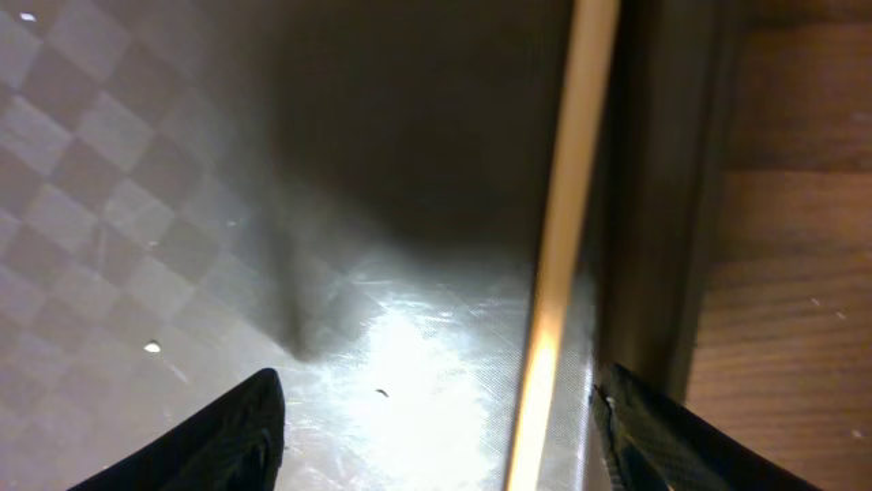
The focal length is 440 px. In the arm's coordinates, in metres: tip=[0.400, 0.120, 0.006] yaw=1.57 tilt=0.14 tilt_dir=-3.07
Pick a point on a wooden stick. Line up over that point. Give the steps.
Wooden stick: pixel (532, 424)
Going straight down, the gripper lands at: (432, 369)
Offset right in the image ≈ 0.025 m
Offset up in the image ≈ -0.015 m
Image right, in the arm's axes = (cos(yaw), sin(yaw)) = (cos(1.57), sin(1.57)) = (0.001, 1.000)
Image up, in the arm's axes = (-sin(yaw), cos(yaw)) = (-1.000, 0.001)
Move = offset right · image right + offset up · image up = 0.025 · (0.001, 1.000) + (-0.015) · (-1.000, 0.001) = (0.015, 0.025) m
Goal = tip + move = (0.400, 0.120) + (0.015, 0.025) = (0.415, 0.145) m
Length of the move = √(0.015² + 0.025²) = 0.029 m
Lined up to begin with (within 0.02 m)? 0.029 ≥ 0.02, so no
